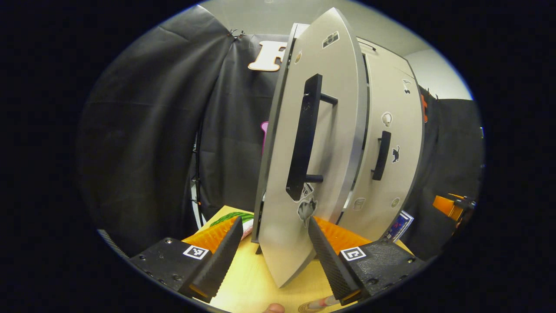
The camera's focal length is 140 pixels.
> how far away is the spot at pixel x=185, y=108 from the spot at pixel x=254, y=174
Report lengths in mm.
Approximately 521 millimetres.
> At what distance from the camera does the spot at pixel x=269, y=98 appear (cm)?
Approximately 65.6 centimetres.
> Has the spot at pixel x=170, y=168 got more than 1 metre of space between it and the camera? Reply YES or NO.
NO.
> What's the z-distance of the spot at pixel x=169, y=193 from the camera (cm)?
Approximately 45.9 centimetres.
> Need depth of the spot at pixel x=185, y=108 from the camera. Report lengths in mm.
Approximately 462 millimetres.
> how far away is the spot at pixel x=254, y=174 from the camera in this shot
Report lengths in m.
Approximately 0.742 metres.
